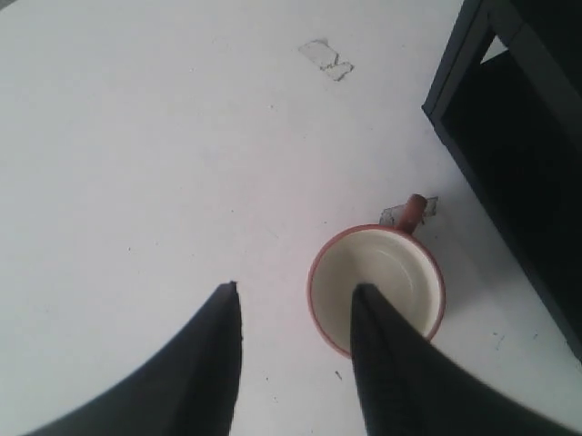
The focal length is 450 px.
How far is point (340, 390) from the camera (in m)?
0.341
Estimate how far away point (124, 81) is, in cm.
43.3
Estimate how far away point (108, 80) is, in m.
0.436
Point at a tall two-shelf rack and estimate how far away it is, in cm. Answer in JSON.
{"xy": [519, 136], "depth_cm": 35.2}
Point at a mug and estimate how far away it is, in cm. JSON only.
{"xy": [390, 263], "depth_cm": 35.4}
